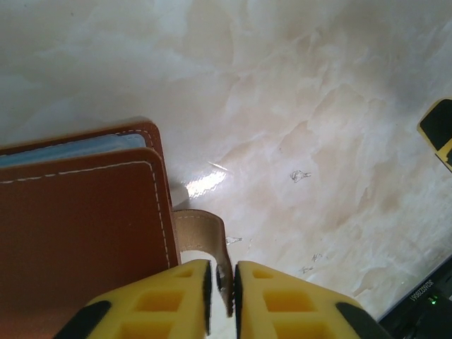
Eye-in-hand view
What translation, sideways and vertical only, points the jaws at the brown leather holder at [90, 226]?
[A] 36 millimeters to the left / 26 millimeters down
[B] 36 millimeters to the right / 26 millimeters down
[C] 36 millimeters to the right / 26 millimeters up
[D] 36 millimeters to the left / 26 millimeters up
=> [D]
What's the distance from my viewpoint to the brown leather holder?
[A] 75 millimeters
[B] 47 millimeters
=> [A]
